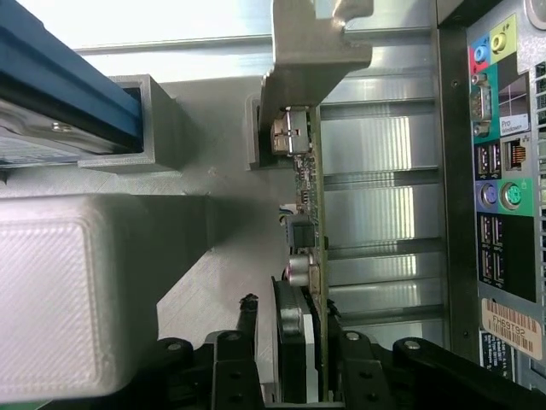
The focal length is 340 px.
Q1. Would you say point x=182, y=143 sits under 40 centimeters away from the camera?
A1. Yes.

